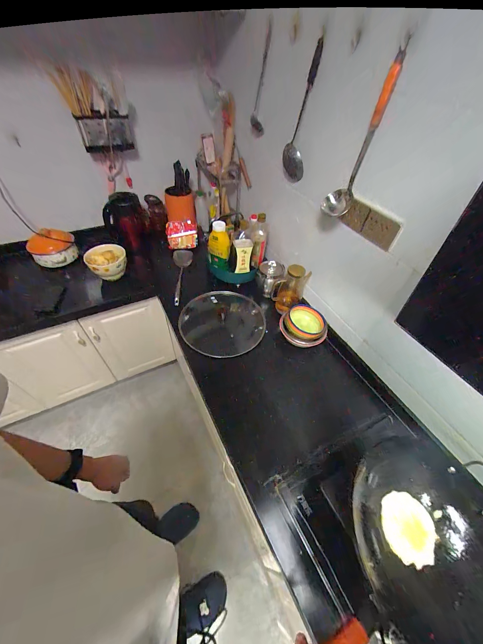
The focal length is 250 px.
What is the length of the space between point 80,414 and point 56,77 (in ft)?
5.491

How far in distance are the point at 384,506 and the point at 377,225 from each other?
0.676 m

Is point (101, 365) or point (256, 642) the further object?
point (101, 365)

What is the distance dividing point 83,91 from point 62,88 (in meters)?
0.160

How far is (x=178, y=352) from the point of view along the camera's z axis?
1.510 m

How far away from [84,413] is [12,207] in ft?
3.749

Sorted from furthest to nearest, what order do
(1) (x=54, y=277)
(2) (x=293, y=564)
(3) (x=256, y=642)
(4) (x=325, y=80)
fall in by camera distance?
(1) (x=54, y=277) > (3) (x=256, y=642) > (2) (x=293, y=564) > (4) (x=325, y=80)

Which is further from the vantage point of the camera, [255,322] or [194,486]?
[194,486]

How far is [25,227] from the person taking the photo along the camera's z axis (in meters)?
1.180

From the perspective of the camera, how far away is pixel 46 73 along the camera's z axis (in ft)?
3.401

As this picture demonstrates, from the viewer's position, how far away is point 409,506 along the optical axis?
55.2 cm

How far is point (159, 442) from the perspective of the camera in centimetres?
145.7

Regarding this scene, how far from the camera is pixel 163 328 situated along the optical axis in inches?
54.36

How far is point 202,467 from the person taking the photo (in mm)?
1325

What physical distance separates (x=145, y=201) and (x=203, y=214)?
1.119 ft

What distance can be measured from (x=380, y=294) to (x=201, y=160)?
1.055 meters

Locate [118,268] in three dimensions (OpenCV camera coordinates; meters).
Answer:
(-0.539, -0.234, 1.107)

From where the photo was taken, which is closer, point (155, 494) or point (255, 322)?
point (255, 322)

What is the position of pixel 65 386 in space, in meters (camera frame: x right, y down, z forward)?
(-0.953, 0.347, 1.366)

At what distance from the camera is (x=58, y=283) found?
128.4cm

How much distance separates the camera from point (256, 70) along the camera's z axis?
27.44 inches

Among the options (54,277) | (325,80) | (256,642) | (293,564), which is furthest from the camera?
(54,277)

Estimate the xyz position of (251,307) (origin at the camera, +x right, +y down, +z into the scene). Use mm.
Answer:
(47, -65, 1156)
